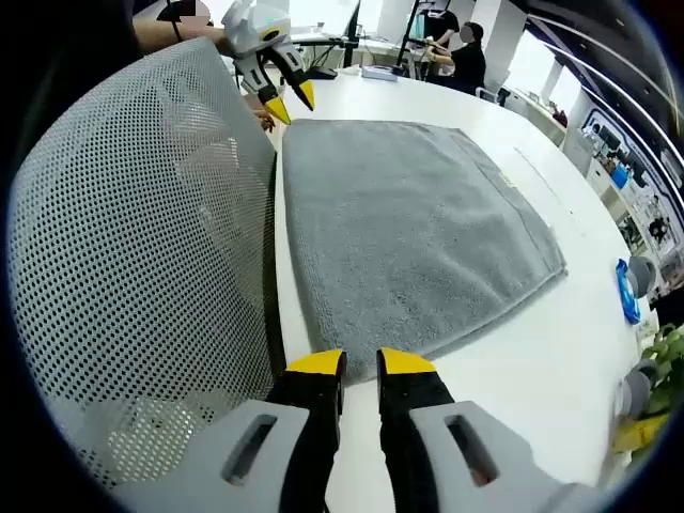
Tell me the distance from the viewpoint to the point at <307, 166>. Give it in millimeters. A rough figure will do. Say it as you would aloud. two hundred sixty millimetres
Distance between the point at <370, 347> and the towel @ <401, 224> please
Give it in millimeters. A rough figure will do. Say it as you would aloud. one hundred twenty-three millimetres
Between the point at <184, 298> and the point at <479, 291>, what's the distance (millimeters)? A rough figure will do. Say it as you would aloud. two hundred thirty-seven millimetres
Using depth, how far is the point at <404, 100> from the point at <307, 166> (millimeters)? A rough figure will do. Say it as you would aloud. three hundred seventy-five millimetres
Depth to the towel @ <401, 224>, please. Give it in millimeters. A rough figure will do. Say it as you would aloud. two hundred twenty-three millimetres
How far is the point at <286, 205> from where the picture was taken (millimeters)? A rough figure will do. Say it as you would aloud. two hundred twenty-two millimetres
